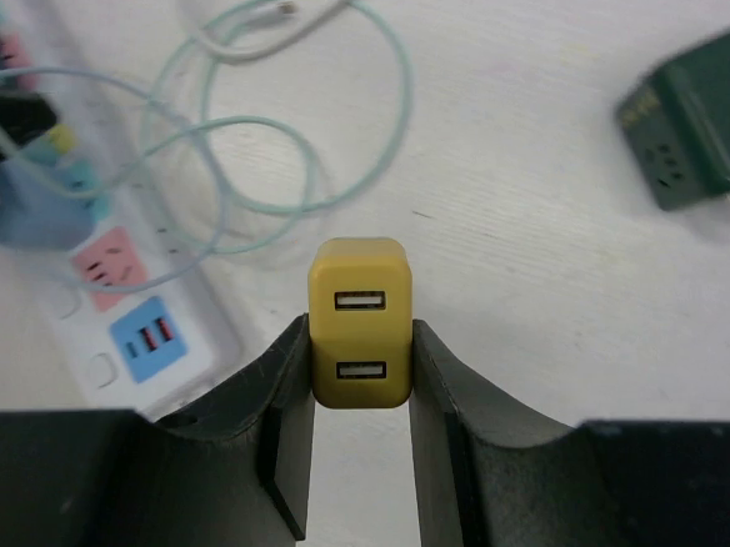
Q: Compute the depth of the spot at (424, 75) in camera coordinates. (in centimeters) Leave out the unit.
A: 25.2
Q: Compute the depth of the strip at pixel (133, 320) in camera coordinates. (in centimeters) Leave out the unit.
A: 25.0
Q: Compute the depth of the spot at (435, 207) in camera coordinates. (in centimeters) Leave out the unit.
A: 25.0
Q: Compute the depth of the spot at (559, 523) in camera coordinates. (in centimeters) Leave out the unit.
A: 4.9
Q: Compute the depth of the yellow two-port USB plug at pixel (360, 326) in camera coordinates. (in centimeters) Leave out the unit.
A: 12.5
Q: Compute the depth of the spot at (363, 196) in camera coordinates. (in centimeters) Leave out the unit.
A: 25.7
